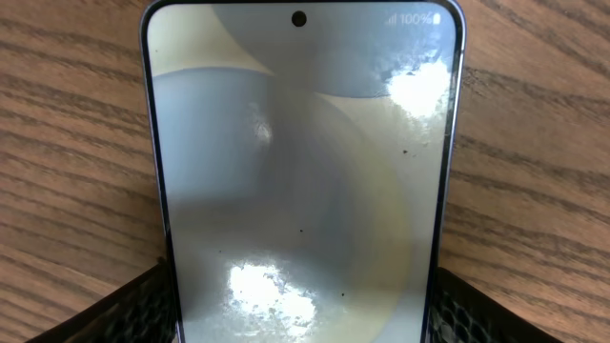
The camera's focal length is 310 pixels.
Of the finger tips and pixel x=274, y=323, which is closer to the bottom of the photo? pixel x=274, y=323
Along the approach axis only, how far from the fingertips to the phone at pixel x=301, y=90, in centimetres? approximately 0.5 centimetres
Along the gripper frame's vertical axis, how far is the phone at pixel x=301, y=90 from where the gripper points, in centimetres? up: 5.7 centimetres
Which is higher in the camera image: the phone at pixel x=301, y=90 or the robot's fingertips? the phone at pixel x=301, y=90
